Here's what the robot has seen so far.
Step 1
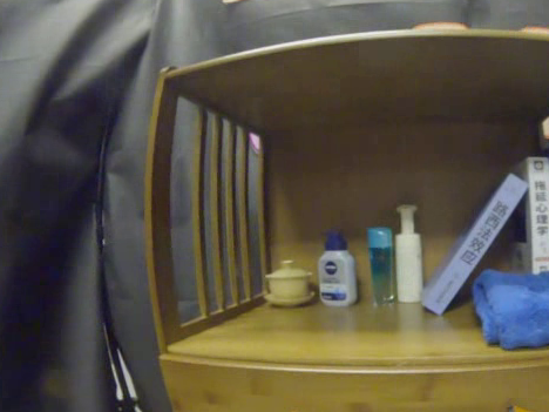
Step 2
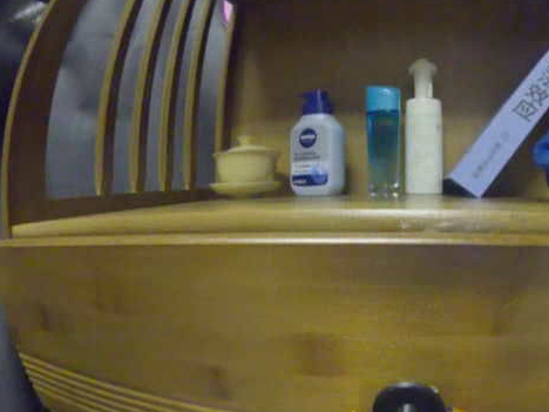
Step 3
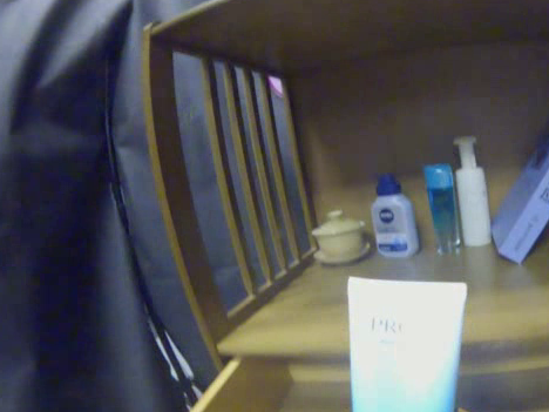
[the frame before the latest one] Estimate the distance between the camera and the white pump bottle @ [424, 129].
around 16 inches

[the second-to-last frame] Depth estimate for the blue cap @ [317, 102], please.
around 17 inches

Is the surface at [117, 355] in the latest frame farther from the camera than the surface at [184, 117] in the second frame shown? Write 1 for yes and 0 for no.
1

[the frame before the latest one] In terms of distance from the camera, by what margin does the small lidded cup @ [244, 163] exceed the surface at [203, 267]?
around 11 inches

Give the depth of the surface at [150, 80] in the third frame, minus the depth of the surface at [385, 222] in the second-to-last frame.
11 inches

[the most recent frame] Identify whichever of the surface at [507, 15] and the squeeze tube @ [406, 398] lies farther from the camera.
the surface at [507, 15]

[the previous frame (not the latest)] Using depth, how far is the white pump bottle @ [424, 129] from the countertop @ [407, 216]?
around 13 inches

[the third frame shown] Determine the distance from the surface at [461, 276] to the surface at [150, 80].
around 18 inches

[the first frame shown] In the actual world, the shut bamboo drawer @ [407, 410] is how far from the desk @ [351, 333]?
around 6 inches

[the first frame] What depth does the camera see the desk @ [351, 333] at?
around 17 inches

